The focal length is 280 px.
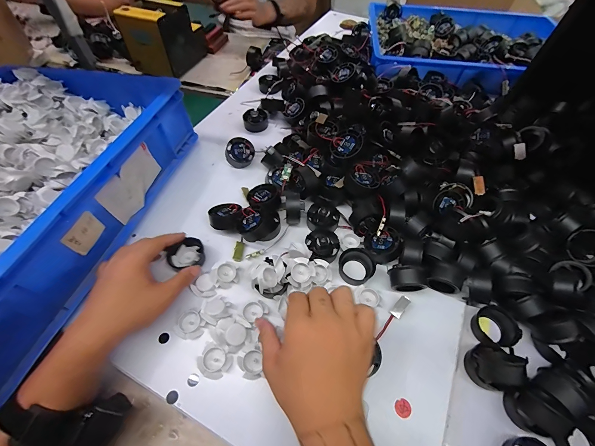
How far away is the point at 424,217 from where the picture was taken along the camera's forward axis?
0.429 m

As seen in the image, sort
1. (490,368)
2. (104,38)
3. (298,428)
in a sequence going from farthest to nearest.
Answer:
(104,38) → (490,368) → (298,428)

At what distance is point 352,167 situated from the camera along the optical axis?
446 millimetres

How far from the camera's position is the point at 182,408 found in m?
0.327

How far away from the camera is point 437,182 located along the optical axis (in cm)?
49.0

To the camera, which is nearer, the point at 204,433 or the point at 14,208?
the point at 204,433

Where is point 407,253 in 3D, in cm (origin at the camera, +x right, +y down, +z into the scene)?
(15.8, 4.4, 39.8)

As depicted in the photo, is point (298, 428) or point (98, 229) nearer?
point (298, 428)

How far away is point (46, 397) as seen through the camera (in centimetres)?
26.4

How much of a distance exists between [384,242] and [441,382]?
192 millimetres

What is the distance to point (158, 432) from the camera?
337 mm

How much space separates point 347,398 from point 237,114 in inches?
23.83

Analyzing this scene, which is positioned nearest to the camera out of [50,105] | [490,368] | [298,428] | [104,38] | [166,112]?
[298,428]

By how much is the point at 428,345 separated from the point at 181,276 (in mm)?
343

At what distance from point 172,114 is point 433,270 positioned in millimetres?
488

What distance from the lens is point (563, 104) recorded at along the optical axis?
1.781 ft

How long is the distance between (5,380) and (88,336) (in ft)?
0.440

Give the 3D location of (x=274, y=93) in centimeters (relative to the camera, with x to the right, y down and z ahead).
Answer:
(-5.7, -31.3, 67.4)

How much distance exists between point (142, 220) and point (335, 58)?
54.0 centimetres

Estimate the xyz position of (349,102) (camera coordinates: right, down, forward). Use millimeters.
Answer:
(103, -239, 551)

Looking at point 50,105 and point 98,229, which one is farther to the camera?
point 50,105

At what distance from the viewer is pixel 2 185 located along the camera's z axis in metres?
0.391

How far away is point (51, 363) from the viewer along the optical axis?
0.277 meters
